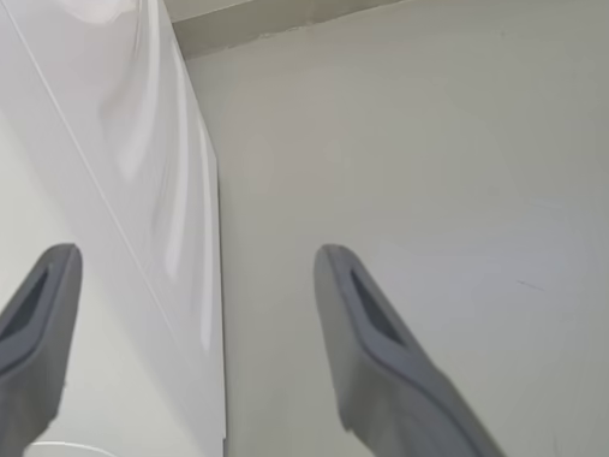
The spot at pixel (4, 177) lies at roughly 9.1 in from the camera.
The spot at pixel (326, 122) and the spot at pixel (599, 444) differ in depth, and the closer of them is the spot at pixel (599, 444).
From the lens, the spot at pixel (526, 1) is about 34.5 in away.
From the look of it, the spot at pixel (442, 138) is 28.5 in from the camera.
In camera coordinates, the spot at pixel (251, 432) has a depth of 20.2 in.
